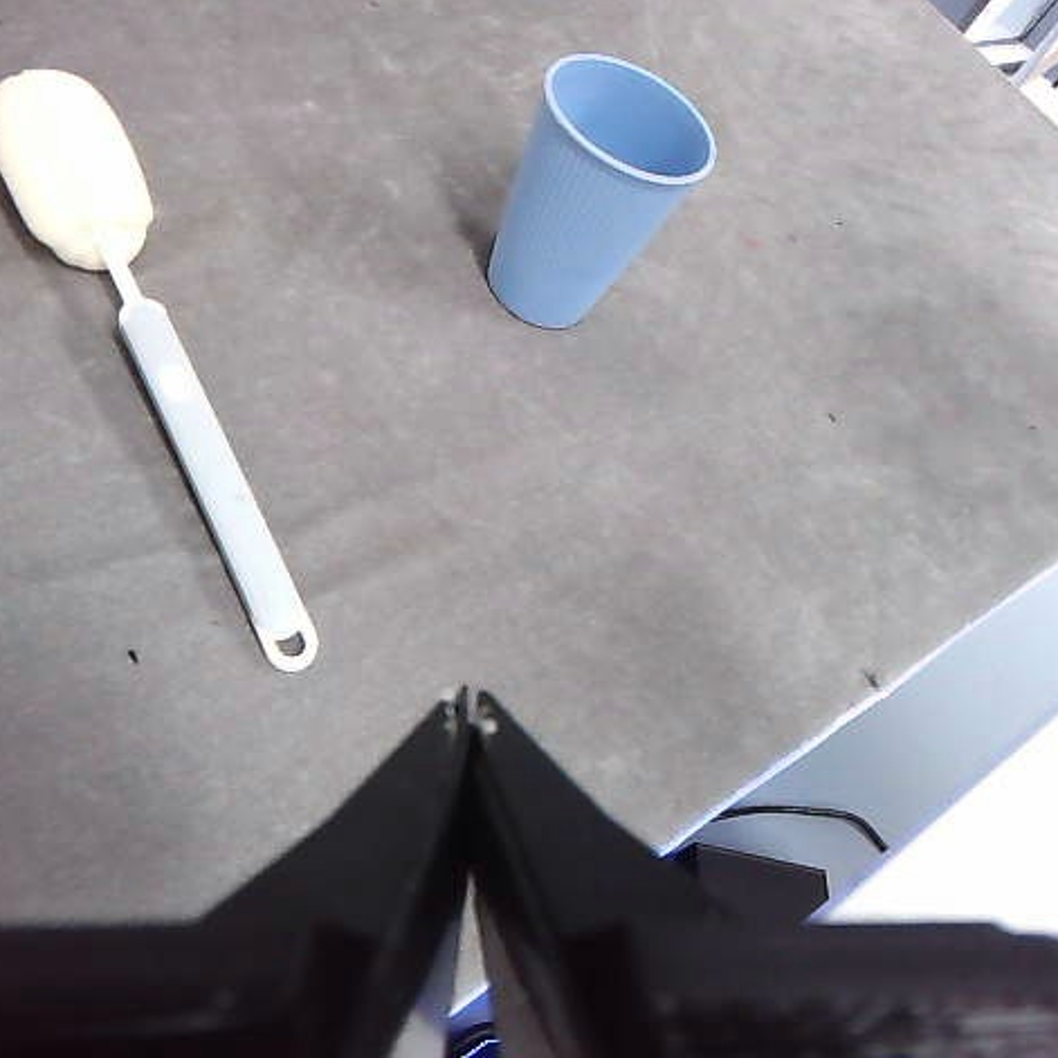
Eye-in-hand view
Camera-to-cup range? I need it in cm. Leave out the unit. 44.0
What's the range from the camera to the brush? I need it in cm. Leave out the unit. 39.5
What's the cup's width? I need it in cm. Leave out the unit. 7.1
